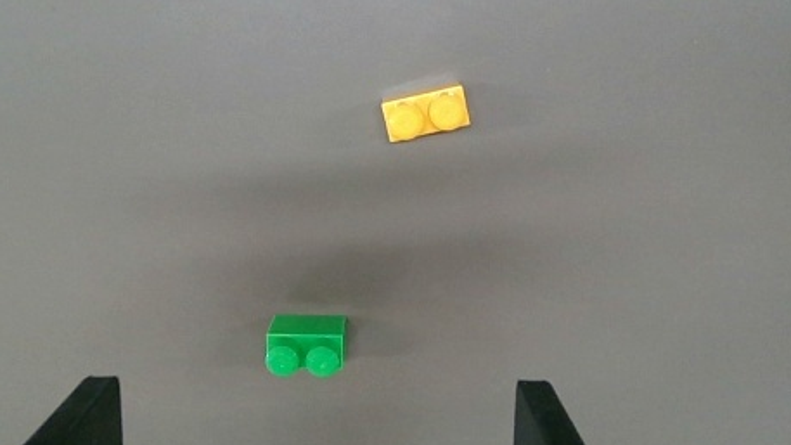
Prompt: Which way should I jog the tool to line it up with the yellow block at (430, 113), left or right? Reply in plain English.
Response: Pretty sure it's right.

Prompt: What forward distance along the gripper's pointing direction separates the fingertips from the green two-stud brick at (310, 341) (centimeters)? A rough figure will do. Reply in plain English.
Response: Around 36cm forward.

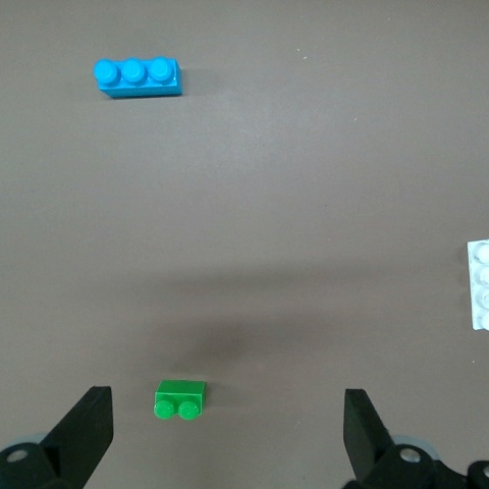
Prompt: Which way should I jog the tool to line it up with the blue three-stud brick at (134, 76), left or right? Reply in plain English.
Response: Pretty sure it's left.

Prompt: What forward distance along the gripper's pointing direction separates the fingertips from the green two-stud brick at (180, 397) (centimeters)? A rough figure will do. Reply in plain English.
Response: Around 34cm forward.

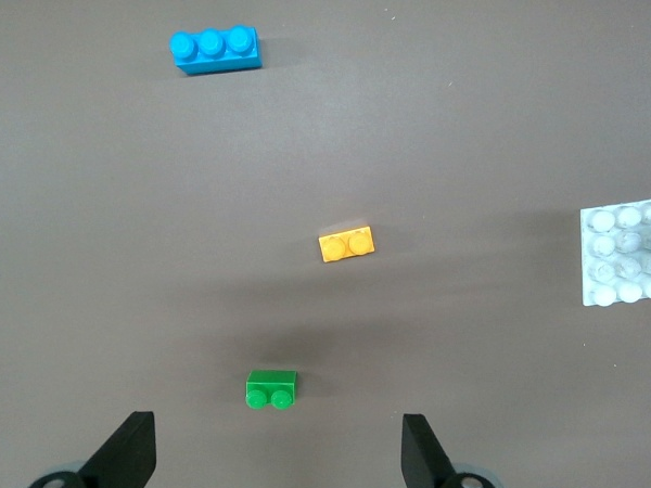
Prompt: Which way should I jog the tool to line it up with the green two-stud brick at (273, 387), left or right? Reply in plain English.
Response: Pretty sure it's left.

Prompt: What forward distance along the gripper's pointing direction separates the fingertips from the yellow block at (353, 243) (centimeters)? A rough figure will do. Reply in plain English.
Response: Around 33cm forward.

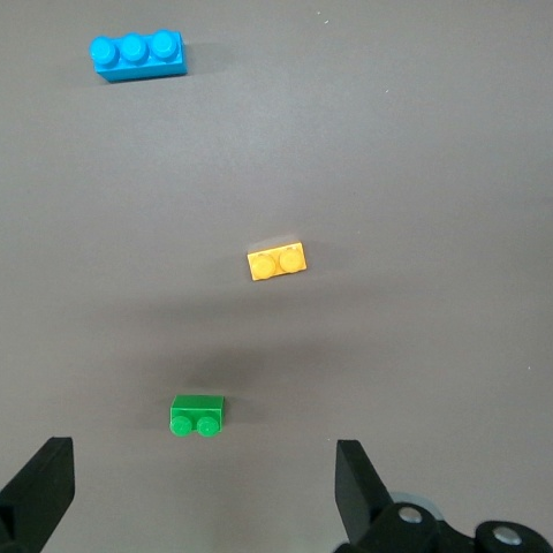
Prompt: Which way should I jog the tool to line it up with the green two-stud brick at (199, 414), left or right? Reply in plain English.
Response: Pretty sure it's left.

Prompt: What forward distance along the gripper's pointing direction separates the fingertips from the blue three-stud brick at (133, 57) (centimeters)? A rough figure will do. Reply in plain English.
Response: Around 32cm forward.

